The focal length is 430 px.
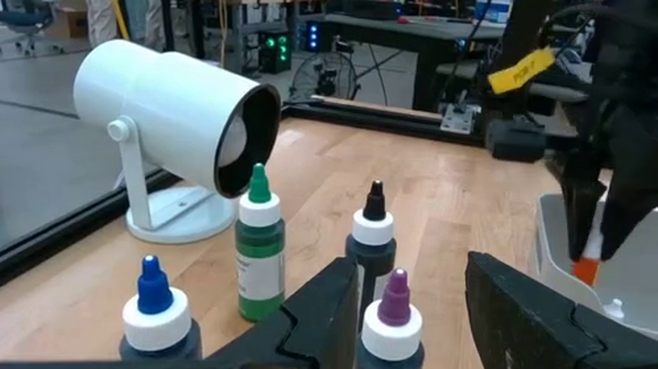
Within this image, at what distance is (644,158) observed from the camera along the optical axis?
217 mm

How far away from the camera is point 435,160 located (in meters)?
0.645

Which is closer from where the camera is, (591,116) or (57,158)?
(591,116)

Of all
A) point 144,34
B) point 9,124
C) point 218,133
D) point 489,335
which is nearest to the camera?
point 489,335

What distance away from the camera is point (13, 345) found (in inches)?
11.62

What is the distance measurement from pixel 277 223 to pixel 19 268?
9.12 inches

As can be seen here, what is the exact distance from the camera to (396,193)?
533 millimetres

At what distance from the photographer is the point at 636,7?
226 mm

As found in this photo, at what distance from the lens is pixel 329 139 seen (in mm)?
709

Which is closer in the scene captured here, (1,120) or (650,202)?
(650,202)

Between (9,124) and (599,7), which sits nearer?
(599,7)

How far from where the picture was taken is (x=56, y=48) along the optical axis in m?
4.382

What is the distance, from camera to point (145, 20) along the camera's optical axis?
3.448 m

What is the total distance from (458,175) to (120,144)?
16.58 inches

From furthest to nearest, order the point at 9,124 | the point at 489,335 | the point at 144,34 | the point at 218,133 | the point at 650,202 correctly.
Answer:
1. the point at 144,34
2. the point at 9,124
3. the point at 218,133
4. the point at 650,202
5. the point at 489,335

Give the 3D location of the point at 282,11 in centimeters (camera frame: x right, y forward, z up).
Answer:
(-37.3, 358.6, 143.1)

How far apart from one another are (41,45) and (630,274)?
5.205 metres

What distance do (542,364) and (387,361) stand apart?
132mm

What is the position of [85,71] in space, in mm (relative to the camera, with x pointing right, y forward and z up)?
(-204, 379, 95)

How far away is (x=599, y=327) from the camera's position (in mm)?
62

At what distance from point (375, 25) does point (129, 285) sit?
116.4 centimetres

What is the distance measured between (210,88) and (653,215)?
1.253 ft

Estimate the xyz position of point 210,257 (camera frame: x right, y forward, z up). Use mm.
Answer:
(-105, 392, -66)
